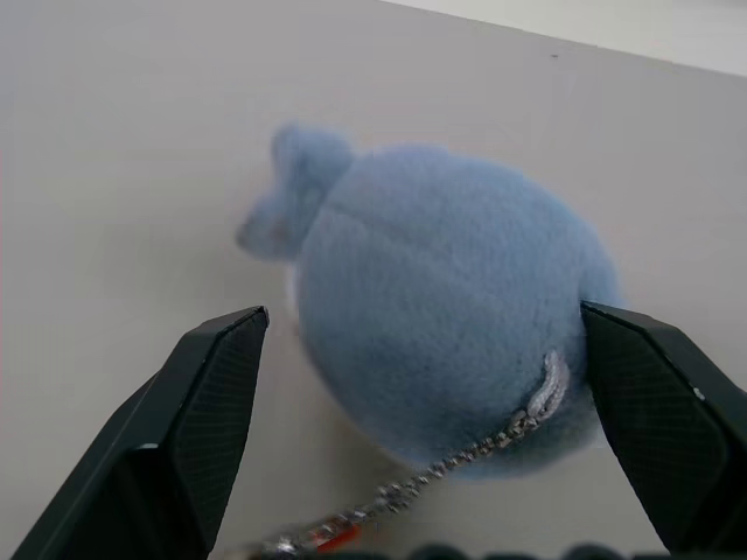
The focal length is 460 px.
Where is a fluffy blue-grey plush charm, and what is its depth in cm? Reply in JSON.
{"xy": [445, 274], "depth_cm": 8.8}
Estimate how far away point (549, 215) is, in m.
0.100
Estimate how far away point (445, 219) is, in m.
0.093
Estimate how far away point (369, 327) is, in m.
0.090
